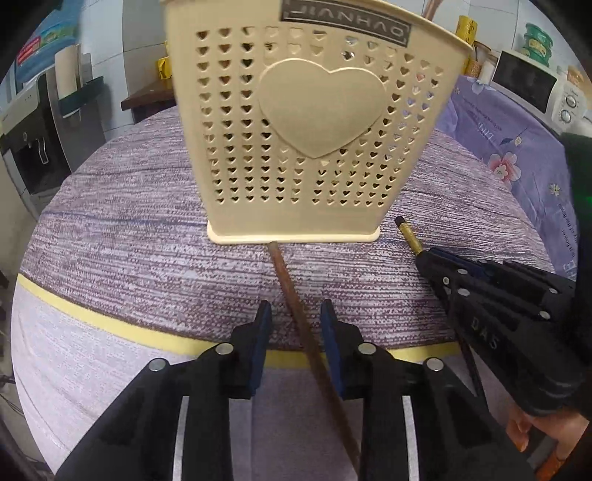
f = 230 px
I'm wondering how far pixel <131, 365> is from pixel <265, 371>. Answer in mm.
~83 millimeters
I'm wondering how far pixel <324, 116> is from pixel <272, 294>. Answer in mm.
~103 millimeters
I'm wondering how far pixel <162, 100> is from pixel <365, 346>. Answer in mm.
~793 millimeters
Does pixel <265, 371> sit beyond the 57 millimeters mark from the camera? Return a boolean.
True
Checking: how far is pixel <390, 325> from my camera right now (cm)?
The depth is 13.1 centimeters.
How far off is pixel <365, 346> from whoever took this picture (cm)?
The depth is 7.6 centimeters.
